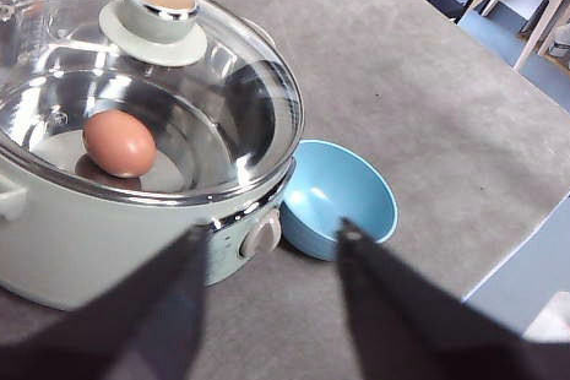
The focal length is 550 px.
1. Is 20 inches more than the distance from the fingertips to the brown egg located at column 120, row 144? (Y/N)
Y
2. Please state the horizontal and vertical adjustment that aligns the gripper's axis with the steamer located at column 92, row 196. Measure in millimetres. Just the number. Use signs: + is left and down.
(93, 63)
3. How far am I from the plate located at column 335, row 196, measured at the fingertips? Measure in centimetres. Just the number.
40.1
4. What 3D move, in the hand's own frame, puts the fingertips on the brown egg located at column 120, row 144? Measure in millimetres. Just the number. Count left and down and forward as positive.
(107, 77, 245)
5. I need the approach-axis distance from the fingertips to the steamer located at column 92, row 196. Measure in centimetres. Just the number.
14.0
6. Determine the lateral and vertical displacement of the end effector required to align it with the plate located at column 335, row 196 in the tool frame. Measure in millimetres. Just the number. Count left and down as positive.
(-58, 177)
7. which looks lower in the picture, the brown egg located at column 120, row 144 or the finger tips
the finger tips
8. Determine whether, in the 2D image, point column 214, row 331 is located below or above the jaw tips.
below
